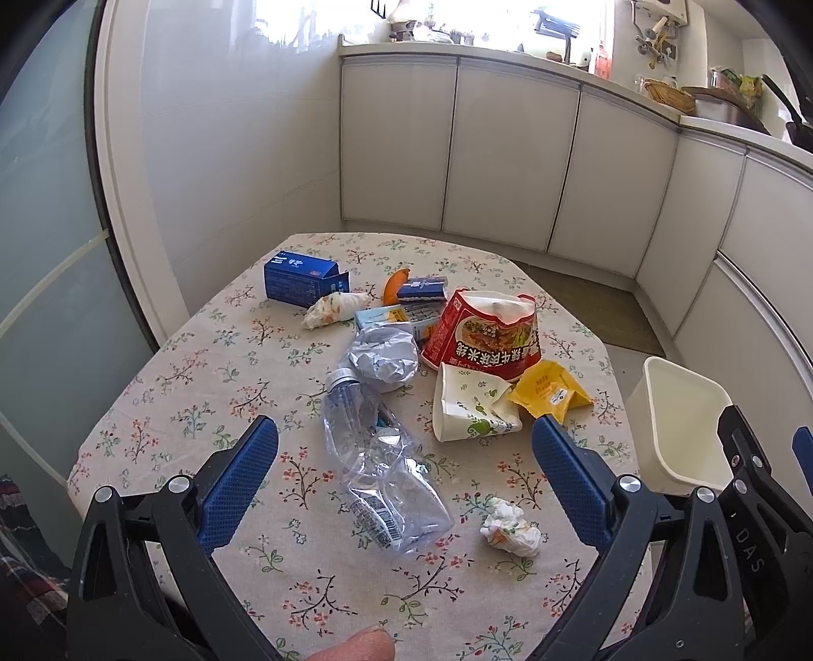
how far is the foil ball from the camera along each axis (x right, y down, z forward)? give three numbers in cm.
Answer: -2.0, 2.5, 28.9
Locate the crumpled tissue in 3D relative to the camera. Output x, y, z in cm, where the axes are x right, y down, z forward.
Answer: 8.2, 15.1, 19.9
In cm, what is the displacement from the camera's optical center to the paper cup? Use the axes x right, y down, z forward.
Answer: 5.9, 7.1, 27.7
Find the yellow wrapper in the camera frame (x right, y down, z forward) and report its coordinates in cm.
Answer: 15.9, 6.5, 31.1
